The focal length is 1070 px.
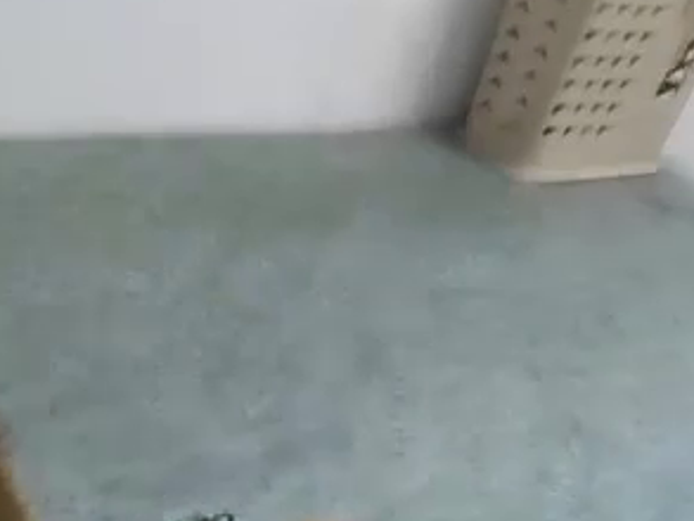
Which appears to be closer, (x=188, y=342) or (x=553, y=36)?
(x=188, y=342)

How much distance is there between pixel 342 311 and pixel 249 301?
1.79 inches

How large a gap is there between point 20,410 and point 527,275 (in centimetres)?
31.0

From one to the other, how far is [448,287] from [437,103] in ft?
0.663

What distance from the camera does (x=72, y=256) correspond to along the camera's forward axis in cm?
47.2

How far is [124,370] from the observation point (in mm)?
414

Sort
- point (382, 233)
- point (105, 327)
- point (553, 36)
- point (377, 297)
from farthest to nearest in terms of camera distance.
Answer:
point (553, 36), point (382, 233), point (377, 297), point (105, 327)

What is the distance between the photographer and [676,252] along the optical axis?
0.683m

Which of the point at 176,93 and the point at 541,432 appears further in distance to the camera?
the point at 176,93

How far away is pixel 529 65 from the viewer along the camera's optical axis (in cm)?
69.7

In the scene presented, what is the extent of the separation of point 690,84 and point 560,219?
0.556 feet

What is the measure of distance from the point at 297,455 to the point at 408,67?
350mm

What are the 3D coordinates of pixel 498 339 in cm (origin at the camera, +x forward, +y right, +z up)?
(52.4, 7.4, -3.9)

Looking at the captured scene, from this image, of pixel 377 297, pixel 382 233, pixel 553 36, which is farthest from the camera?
pixel 553 36

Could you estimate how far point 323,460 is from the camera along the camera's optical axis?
0.403m

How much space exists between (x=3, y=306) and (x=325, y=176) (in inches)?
9.63

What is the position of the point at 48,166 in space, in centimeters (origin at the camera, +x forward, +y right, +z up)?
(53.7, -15.0, 4.7)

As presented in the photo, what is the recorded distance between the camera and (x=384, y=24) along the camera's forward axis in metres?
0.656

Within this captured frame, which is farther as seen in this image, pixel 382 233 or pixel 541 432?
pixel 382 233

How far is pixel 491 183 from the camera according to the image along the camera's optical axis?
0.693 meters

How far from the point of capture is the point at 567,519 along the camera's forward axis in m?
0.418

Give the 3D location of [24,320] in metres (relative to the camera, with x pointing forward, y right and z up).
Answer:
(0.423, -0.130, -0.024)

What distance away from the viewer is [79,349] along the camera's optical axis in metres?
0.417
